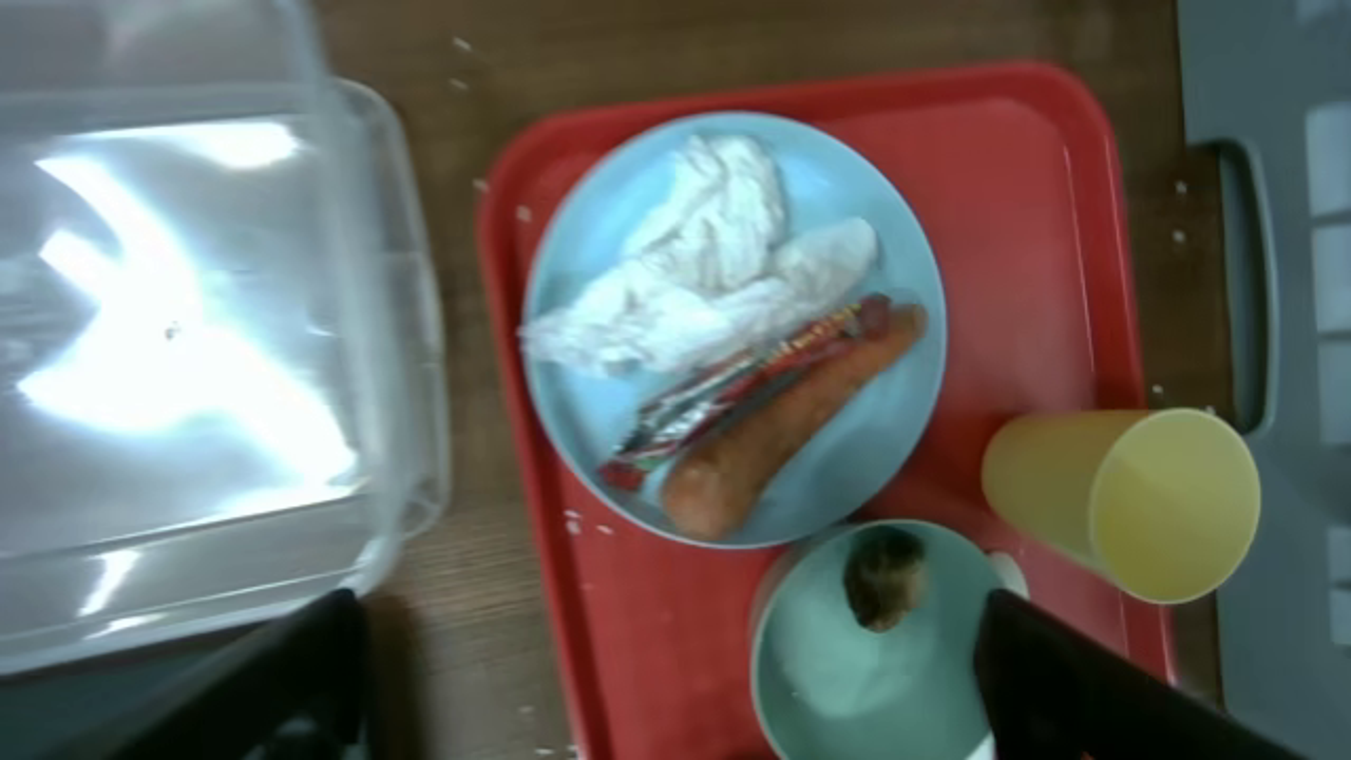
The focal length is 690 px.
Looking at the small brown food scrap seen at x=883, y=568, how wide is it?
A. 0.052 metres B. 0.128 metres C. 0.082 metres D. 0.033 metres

D

